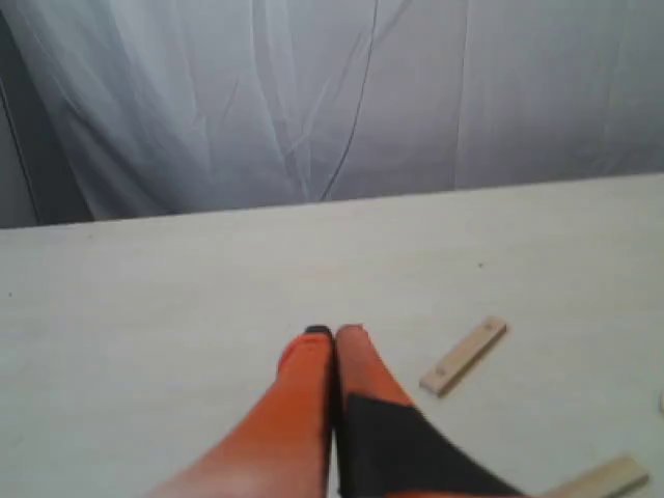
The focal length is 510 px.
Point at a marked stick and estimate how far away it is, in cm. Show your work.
Location: (463, 356)
Endpoints: (454, 346), (473, 365)
Span in the image = sqrt((473 - 454)^2 + (365 - 346)^2) = 27 px
True span: about 2.2 cm
Distance from the camera = focal length * true span / span in the image = 510 * 2.2 / 27 = 41.6 cm
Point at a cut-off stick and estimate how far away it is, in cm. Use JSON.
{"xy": [602, 479], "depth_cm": 32.1}
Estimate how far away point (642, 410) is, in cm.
37.0
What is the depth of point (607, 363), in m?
0.414
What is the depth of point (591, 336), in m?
0.442
